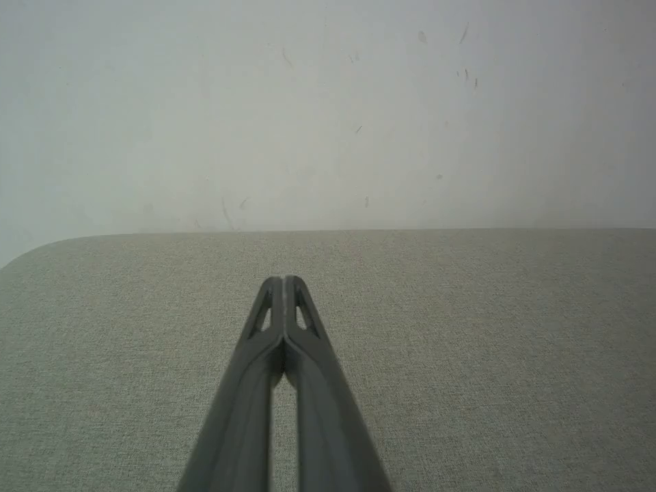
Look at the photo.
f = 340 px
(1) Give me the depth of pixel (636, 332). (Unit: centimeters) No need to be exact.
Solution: The range from the camera to pixel (636, 332) is 32 centimeters.
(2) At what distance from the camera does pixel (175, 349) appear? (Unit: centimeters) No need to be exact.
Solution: From the viewpoint of this photo, pixel (175, 349) is 27 centimeters away.
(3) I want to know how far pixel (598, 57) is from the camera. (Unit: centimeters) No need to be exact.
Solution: From the lens, pixel (598, 57) is about 56 centimeters away.
